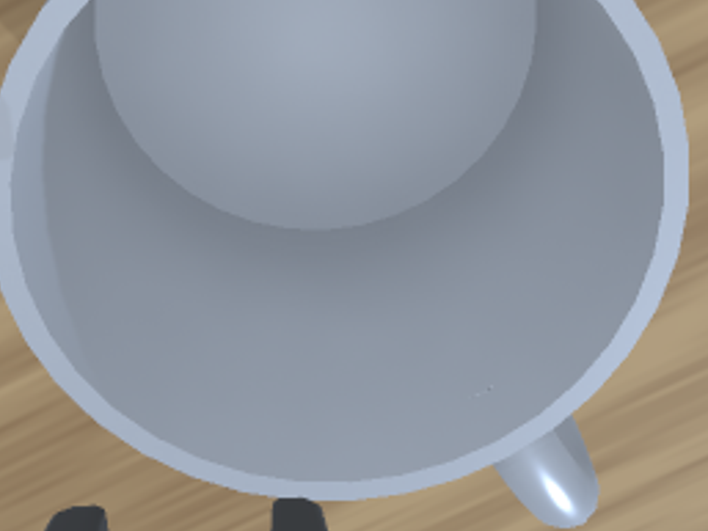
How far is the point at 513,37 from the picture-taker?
20.6 cm

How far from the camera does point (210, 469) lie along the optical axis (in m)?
0.15

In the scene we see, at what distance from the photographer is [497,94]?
211mm

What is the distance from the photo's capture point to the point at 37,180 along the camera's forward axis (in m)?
0.15

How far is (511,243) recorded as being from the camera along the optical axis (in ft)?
0.62
